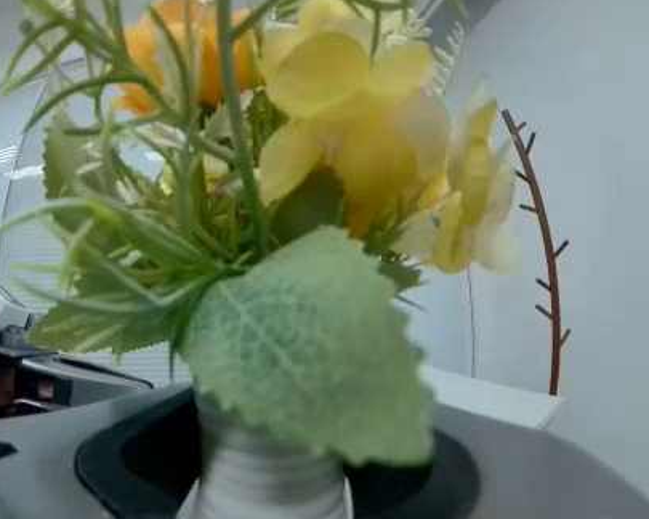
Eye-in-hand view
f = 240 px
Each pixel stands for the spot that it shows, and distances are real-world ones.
| pixel [452, 386] distance from pixel [473, 281] | 0.7m. |
| pixel [451, 301] distance from pixel [455, 117] | 1.3m. |
| pixel [433, 380] distance from pixel [454, 279] | 0.6m. |
| pixel [454, 279] depth estimate | 1.2m. |
| pixel [452, 386] depth estimate | 0.8m. |
| camera proximity pixel [451, 301] vs pixel [433, 380] | Pixel [433, 380]. |
| pixel [452, 109] camera depth | 1.5m. |
| pixel [455, 117] range from camera | 1.5m. |
